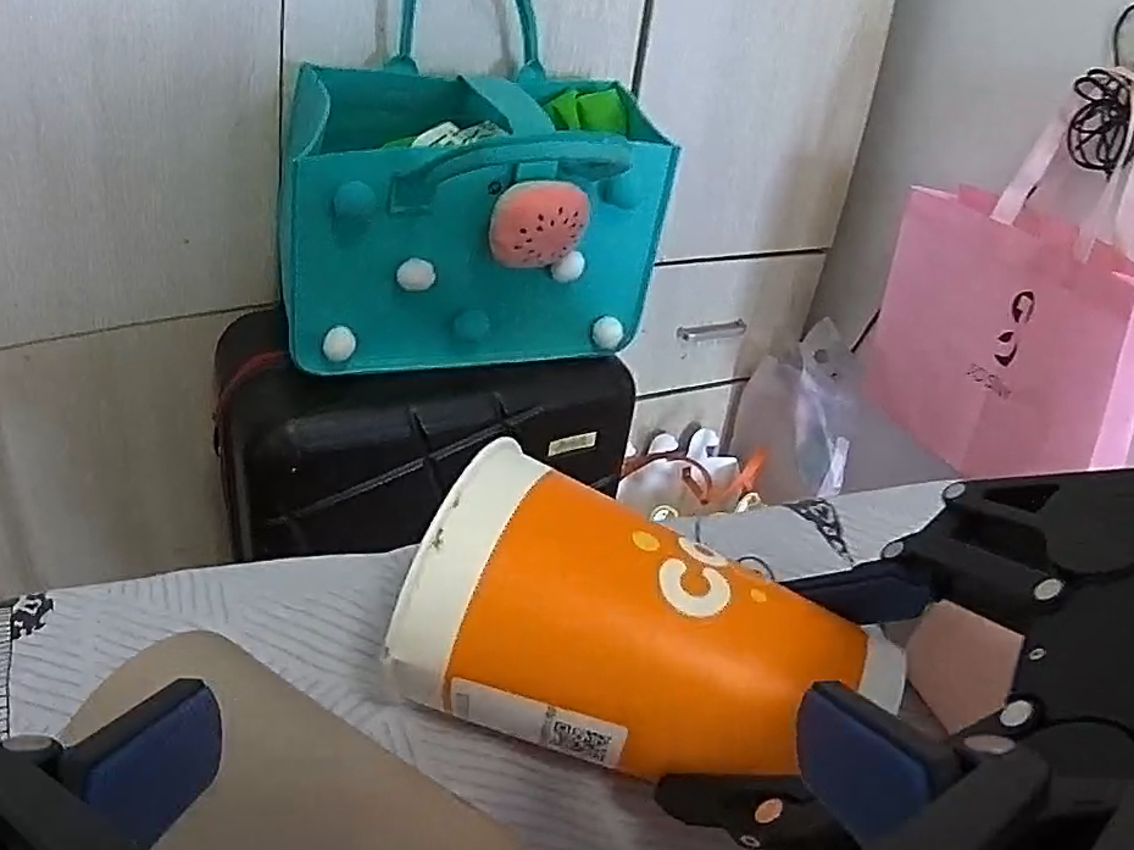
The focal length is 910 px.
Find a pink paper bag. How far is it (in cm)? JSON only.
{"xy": [1009, 348], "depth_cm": 76.0}
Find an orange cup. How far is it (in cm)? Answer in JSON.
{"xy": [561, 623], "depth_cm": 22.5}
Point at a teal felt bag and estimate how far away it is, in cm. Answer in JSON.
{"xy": [513, 243], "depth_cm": 61.3}
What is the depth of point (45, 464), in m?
0.799
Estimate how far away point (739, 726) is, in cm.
22.0
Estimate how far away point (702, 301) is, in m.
1.036
